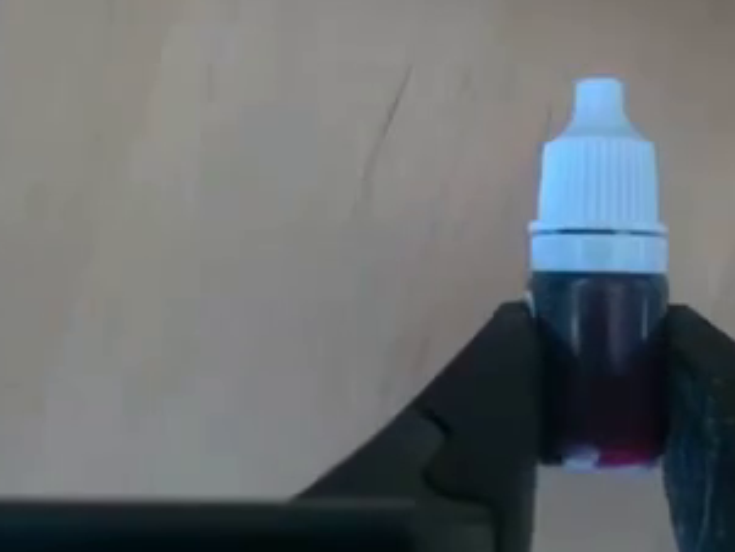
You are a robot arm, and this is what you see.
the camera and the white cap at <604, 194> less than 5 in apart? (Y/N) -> Y
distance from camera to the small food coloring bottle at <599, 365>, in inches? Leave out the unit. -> 3.6
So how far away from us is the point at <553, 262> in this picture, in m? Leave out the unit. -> 0.096
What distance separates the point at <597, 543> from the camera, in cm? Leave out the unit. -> 11.4
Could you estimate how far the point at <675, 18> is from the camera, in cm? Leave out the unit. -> 11.5
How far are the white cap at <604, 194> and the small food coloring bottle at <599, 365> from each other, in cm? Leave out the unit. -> 2.1
